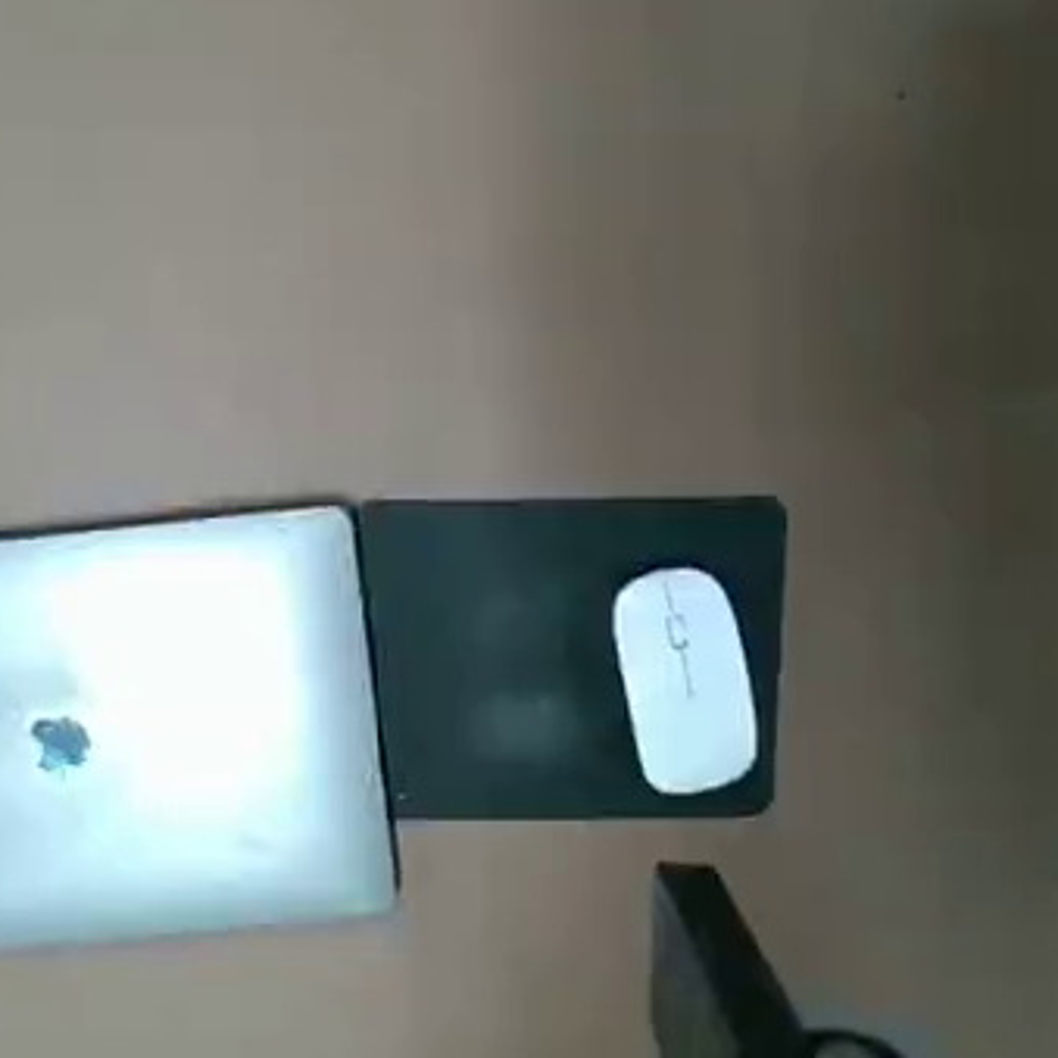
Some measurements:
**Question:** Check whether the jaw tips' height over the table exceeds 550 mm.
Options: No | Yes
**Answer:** No

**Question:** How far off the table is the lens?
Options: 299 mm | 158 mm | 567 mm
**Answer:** 567 mm

